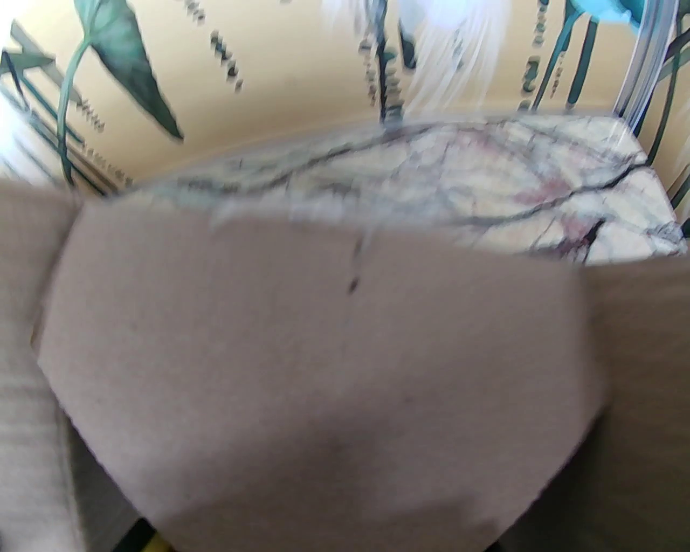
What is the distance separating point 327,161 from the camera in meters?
0.40

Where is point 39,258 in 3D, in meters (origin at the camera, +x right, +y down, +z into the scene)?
(-0.058, -0.004, 0.061)

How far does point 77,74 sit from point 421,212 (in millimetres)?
416

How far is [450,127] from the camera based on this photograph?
14.83 inches

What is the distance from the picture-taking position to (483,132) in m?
0.36

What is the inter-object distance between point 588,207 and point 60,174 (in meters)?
0.71

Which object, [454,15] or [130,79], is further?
[130,79]

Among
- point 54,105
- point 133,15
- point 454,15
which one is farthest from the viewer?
point 54,105

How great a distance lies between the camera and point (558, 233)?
11.79 inches

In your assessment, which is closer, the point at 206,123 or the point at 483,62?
the point at 483,62

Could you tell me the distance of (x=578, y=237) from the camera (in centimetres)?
29.1

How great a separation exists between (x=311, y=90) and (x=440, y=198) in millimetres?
191

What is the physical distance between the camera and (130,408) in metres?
0.05

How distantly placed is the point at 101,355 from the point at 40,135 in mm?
495

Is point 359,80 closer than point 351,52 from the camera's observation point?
No

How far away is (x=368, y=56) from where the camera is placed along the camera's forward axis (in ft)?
1.09

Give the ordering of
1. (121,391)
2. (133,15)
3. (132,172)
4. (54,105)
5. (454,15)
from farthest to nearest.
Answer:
(132,172) → (54,105) → (454,15) → (133,15) → (121,391)

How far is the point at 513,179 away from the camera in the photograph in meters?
0.33

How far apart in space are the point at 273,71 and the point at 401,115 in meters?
0.17

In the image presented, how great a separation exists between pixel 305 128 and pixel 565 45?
37.0cm

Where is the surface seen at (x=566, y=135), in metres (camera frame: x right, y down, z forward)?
(0.324, -0.182, 0.336)

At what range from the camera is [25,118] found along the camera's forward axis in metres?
0.32

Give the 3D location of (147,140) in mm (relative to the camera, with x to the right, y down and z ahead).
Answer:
(-215, -183, 415)
